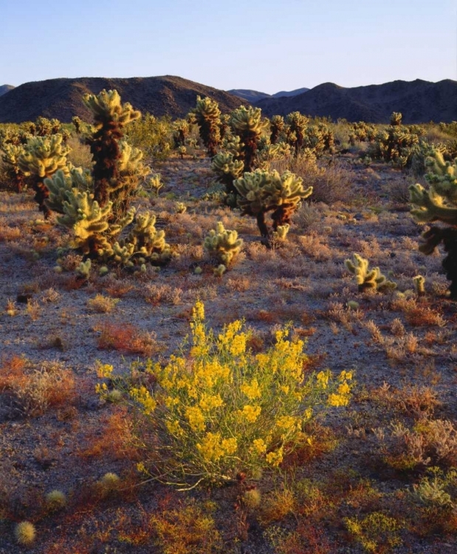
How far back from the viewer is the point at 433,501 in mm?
3691

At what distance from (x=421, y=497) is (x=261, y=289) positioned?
659cm

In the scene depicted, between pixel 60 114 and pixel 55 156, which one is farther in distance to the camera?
pixel 60 114

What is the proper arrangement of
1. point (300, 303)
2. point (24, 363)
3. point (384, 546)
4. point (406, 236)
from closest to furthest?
1. point (384, 546)
2. point (24, 363)
3. point (300, 303)
4. point (406, 236)

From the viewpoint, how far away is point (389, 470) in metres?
4.26

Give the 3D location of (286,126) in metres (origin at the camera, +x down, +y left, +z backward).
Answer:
(-10.02, -3.89, -30.84)

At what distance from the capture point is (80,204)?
1091 centimetres

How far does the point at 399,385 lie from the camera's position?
5.86 metres

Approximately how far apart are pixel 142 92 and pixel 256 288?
75486mm

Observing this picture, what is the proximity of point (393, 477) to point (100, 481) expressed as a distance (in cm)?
264

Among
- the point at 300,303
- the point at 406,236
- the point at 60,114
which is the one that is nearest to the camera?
the point at 300,303

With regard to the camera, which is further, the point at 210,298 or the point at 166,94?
the point at 166,94

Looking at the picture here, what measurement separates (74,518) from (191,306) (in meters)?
5.38

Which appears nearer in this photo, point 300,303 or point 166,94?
point 300,303

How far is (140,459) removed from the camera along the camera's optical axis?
450cm

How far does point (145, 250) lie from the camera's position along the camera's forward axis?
11.6 metres

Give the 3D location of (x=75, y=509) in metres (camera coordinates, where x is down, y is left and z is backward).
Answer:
(1.98, 1.30, -3.95)

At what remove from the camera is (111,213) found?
12.1 metres

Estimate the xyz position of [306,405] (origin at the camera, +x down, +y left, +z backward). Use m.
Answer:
(1.45, -0.87, -5.21)

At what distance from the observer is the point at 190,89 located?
79750 mm

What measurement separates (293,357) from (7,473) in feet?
9.62

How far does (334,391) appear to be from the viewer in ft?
18.9

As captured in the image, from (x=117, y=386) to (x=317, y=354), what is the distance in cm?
294
